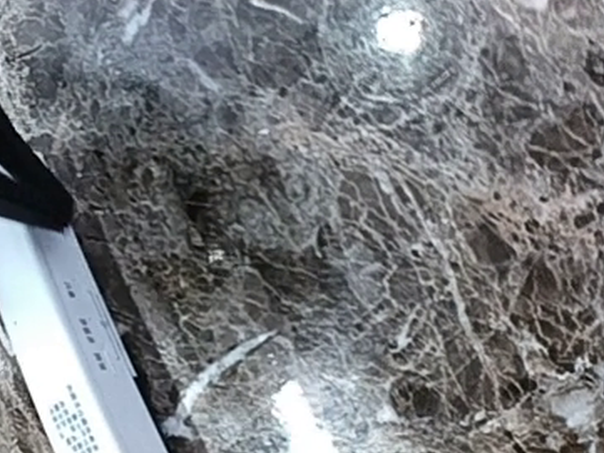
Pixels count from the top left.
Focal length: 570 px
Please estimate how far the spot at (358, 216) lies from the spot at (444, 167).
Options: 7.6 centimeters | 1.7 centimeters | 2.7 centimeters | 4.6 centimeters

2.7 centimeters

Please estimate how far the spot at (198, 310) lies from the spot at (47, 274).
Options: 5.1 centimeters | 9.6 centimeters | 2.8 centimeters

5.1 centimeters

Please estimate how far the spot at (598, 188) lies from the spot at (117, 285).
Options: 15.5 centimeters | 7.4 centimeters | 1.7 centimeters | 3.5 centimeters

15.5 centimeters

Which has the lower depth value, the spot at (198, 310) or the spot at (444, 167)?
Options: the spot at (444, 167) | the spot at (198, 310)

the spot at (444, 167)

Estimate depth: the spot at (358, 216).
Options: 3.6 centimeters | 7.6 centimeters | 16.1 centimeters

16.1 centimeters

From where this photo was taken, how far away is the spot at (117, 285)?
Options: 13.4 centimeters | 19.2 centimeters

19.2 centimeters

